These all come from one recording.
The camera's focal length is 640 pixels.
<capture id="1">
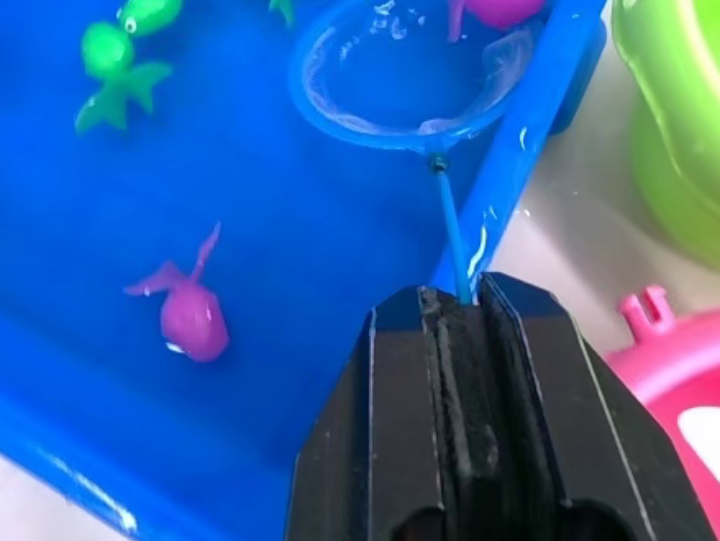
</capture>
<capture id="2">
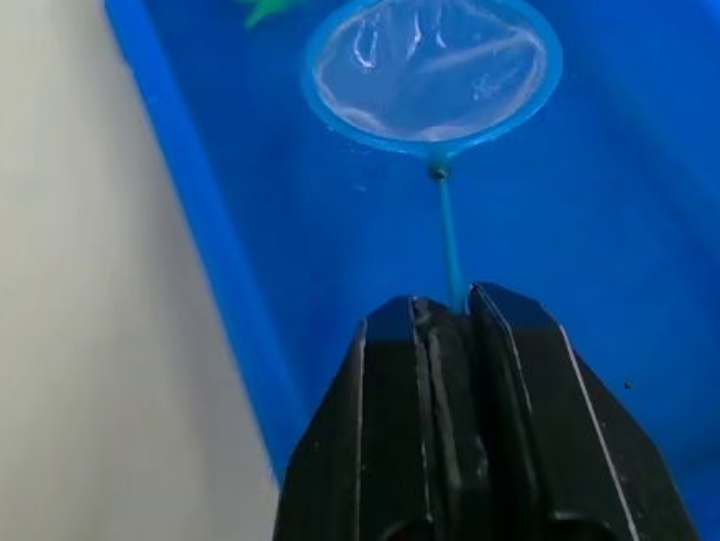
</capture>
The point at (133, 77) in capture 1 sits 0.218m from the camera.
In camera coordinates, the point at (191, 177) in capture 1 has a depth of 0.208m.
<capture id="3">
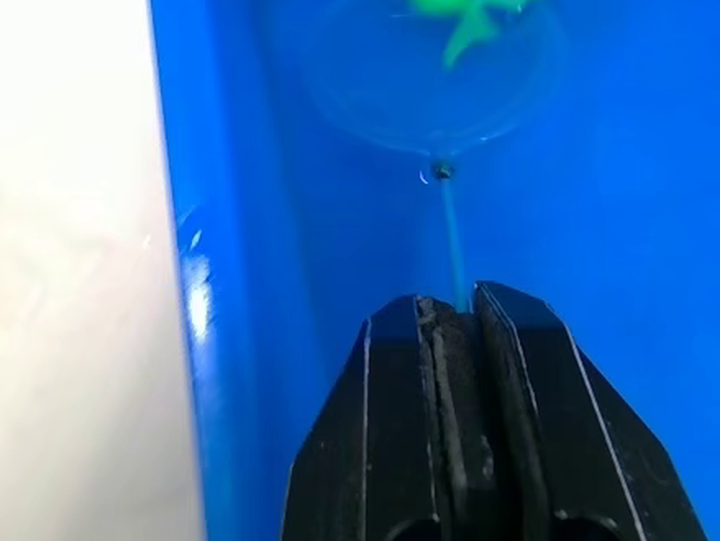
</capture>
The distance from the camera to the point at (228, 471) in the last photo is 0.084m.
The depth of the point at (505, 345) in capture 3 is 0.070m.
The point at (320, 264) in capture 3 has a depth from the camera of 0.154m.
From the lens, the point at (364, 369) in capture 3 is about 0.069m away.
